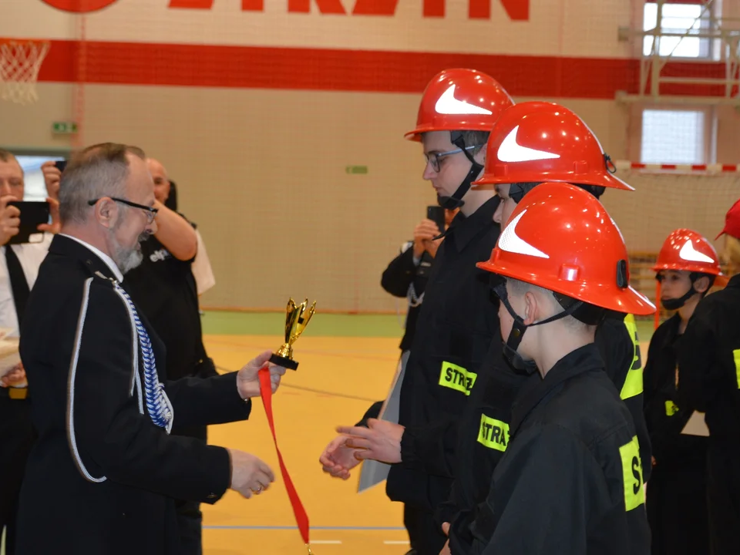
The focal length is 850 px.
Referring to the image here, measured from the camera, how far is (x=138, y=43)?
15318mm

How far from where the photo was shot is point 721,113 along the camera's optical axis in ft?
52.7

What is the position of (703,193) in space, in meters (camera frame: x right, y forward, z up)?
(6.06, 15.48, 1.53)

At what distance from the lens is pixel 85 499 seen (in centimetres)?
243

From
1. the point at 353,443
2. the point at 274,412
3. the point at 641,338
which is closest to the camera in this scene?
the point at 353,443

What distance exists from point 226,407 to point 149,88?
13451 mm

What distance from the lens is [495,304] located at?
2.56 metres

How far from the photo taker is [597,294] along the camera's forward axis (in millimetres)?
1957

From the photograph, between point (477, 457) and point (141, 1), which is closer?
point (477, 457)

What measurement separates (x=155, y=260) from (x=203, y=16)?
12.0 m

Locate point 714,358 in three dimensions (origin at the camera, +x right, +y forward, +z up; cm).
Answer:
(152, 375, -36)

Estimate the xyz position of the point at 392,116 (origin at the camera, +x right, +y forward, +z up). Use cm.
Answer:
(42, 1570, 300)

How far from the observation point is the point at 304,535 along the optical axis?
2821 mm

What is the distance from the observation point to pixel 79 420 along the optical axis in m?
2.32

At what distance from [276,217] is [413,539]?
11.7m

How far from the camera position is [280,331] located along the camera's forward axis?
1322cm

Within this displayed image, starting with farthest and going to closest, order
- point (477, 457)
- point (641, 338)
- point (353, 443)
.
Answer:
point (641, 338) > point (353, 443) > point (477, 457)

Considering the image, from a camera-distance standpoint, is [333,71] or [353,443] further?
[333,71]

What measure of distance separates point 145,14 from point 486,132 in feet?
44.7

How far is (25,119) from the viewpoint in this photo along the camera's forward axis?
15.3 meters

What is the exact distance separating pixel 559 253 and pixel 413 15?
14.4 m

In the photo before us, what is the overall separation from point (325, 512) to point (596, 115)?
11892 millimetres

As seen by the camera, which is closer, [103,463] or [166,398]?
[103,463]
